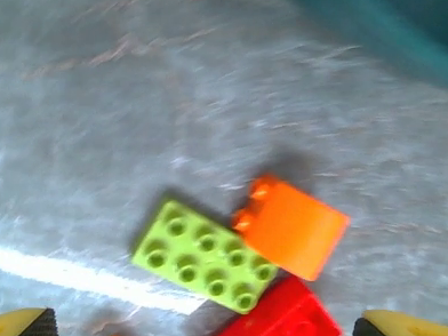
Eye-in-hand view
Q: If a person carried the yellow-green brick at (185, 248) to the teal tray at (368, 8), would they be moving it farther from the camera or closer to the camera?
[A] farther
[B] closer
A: B
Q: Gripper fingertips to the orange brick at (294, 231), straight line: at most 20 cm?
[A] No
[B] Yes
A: B
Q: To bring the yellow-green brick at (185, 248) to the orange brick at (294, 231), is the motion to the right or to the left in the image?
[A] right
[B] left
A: A
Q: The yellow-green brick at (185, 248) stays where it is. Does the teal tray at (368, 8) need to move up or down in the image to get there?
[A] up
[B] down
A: B
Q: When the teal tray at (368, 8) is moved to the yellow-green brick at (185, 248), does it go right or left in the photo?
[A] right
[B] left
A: B
